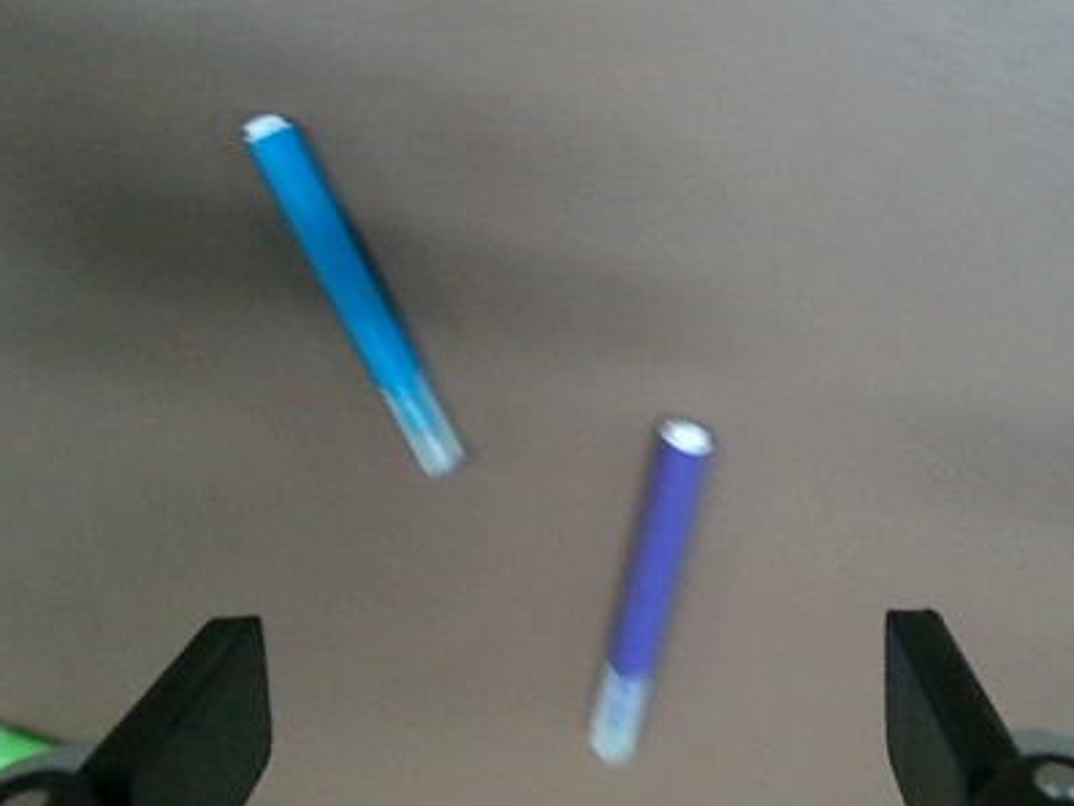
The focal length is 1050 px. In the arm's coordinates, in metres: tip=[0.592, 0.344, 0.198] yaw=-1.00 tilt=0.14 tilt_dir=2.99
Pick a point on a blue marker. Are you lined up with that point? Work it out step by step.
Blue marker: at (351, 291)
Spot straight below the gripper: (660, 301)
Gap right in the image ≈ -0.101 m
Gap up in the image ≈ 0.007 m
Image right, in the arm's axes = (cos(yaw), sin(yaw)) = (cos(-1.00), sin(-1.00)) = (0.540, -0.841)
Image up, in the arm's axes = (-sin(yaw), cos(yaw)) = (0.841, 0.540)
Move = gap right × image right + gap up × image up = -0.101 × (0.540, -0.841) + 0.007 × (0.841, 0.540) = (-0.049, 0.089) m
Goal = tip + move = (0.592, 0.344) + (-0.049, 0.089) = (0.543, 0.433) m
Length of the move = √((-0.049)² + 0.089²) = 0.102 m
Lined up (within 0.02 m)? 0.102 ≥ 0.02, so no
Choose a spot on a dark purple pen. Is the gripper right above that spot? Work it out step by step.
Dark purple pen: at (654, 584)
Spot straight below the gripper: (660, 301)
Gap right in the image ≈ -0.002 m
Gap up in the image ≈ -0.100 m
Image right, in the arm's axes = (cos(yaw), sin(yaw)) = (cos(-1.00), sin(-1.00)) = (0.540, -0.841)
Image up, in the arm's axes = (-sin(yaw), cos(yaw)) = (0.841, 0.540)
Move = gap right × image right + gap up × image up = -0.002 × (0.540, -0.841) + (-0.100) × (0.841, 0.540) = (-0.085, -0.052) m
Goal = tip + move = (0.592, 0.344) + (-0.085, -0.052) = (0.507, 0.292) m
Length of the move = √((-0.085)² + (-0.052)²) = 0.100 m
Lined up (within 0.02 m)? 0.100 ≥ 0.02, so no
